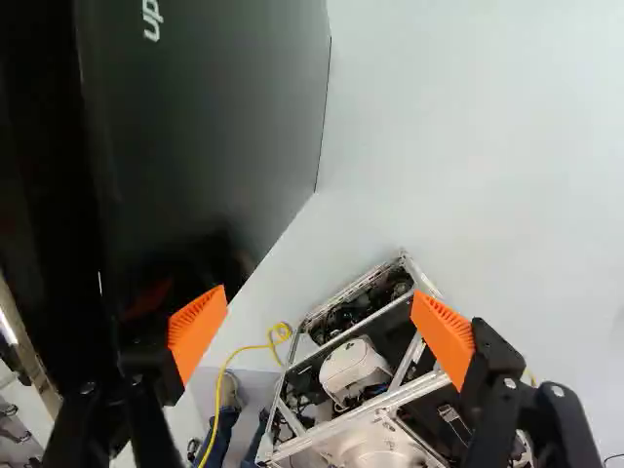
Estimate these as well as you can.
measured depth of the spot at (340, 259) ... 92.5 cm.
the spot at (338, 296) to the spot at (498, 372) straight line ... 83.6 cm.
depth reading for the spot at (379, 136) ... 76.7 cm.
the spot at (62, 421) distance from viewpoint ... 8.1 cm.
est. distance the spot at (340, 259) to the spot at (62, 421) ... 86.1 cm.
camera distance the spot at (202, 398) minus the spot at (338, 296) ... 32.2 cm.
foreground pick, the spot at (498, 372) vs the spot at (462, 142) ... The spot at (498, 372).
